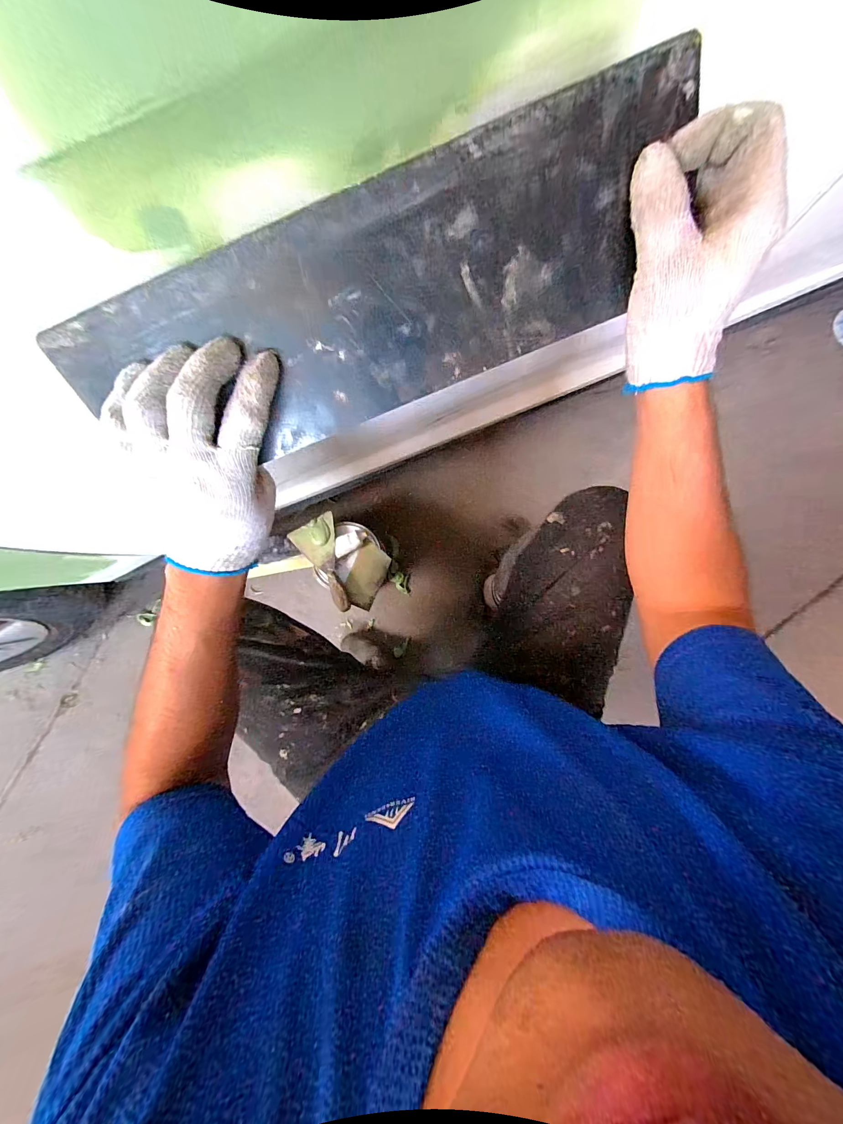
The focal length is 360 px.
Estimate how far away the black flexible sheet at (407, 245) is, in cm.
22.5
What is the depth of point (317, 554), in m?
0.719
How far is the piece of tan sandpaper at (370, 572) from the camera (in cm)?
73.3
